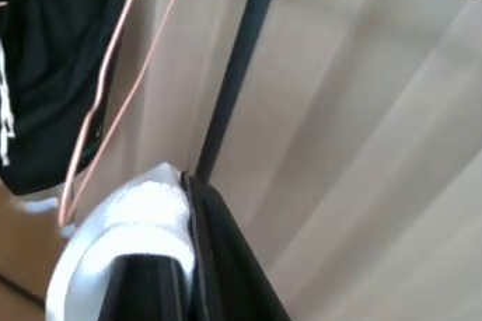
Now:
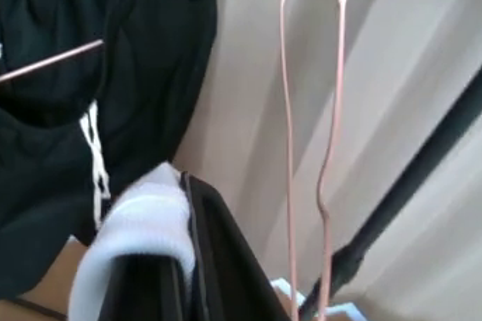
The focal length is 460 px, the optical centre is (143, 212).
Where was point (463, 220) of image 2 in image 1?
[363, 240]
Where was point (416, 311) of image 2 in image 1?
out of view
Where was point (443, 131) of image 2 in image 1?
[224, 86]
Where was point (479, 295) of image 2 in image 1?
[382, 320]
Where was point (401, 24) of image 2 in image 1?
[304, 44]
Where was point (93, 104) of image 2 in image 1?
out of view
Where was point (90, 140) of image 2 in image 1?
out of view
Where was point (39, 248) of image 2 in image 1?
out of view
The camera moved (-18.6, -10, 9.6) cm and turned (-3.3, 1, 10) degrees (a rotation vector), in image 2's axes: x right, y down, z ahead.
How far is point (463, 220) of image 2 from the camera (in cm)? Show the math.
Same point in image 1: (363, 240)
Lens distortion: small
Corrected for the turn = (363, 240) rotated by (3.3, -1, -10) degrees = (353, 176)
Shift in x = 353 − 463 = -110 px
Pixels from centre = 353 − 143 = 210 px
Depth = (focal length × move right − pixels from centre × move ahead) ÷ shift = (460 × (-18.6) − 210 × 9.6) ÷ (-110) = (-8556 − 2016) ÷ (-110) = -10572 ÷ (-110) = 96.1 cm
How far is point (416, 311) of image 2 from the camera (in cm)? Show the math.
Same point in image 1: out of view, so can't triangulate
Depth by eye ≈ 125.1 cm
